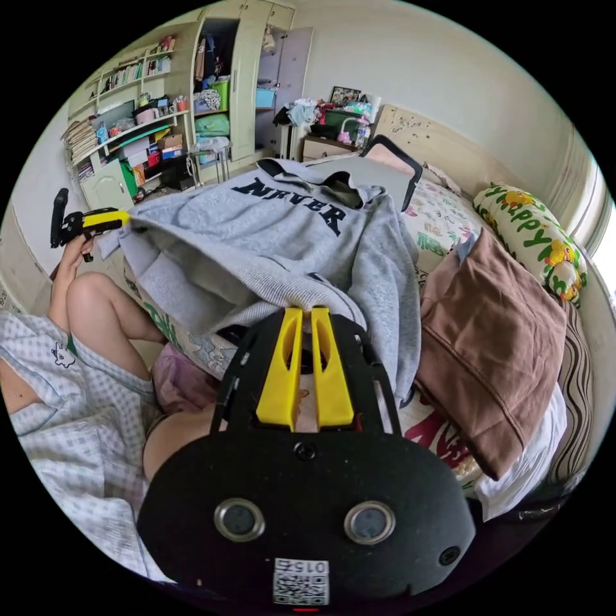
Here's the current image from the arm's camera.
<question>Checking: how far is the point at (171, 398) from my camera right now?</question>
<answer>15.3 inches</answer>
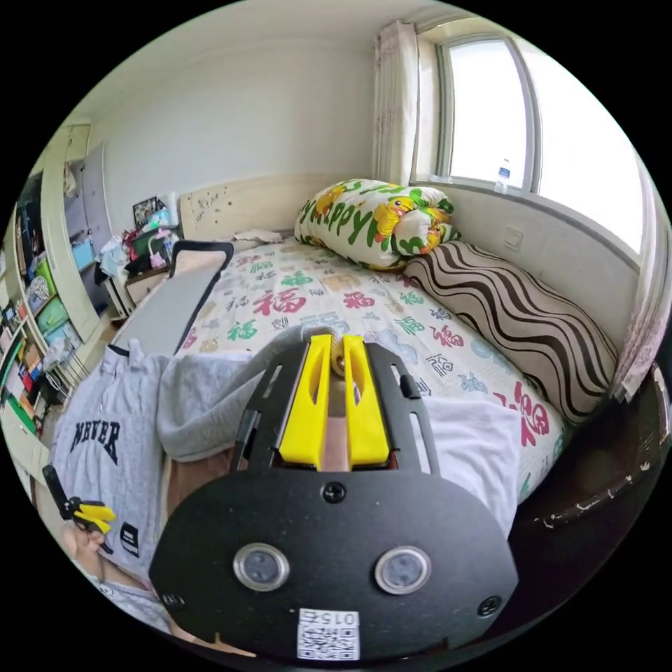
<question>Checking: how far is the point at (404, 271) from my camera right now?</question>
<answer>38.9 inches</answer>
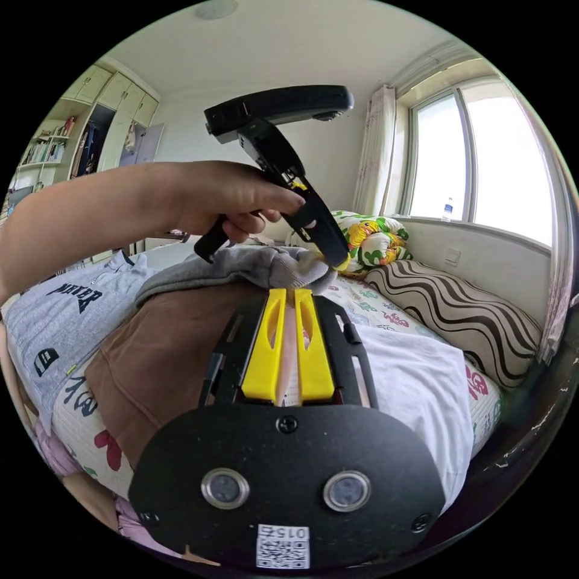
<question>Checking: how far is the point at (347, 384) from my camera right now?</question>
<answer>2.4 inches</answer>
